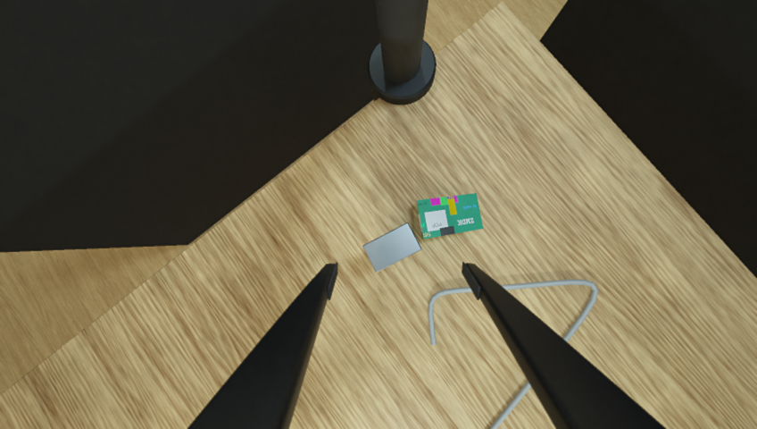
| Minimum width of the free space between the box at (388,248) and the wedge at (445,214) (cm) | 1 |
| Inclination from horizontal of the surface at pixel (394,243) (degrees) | 0 |
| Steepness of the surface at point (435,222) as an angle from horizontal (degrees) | 24 |
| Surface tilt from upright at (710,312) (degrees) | 90 |
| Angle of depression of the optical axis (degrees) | 84 |
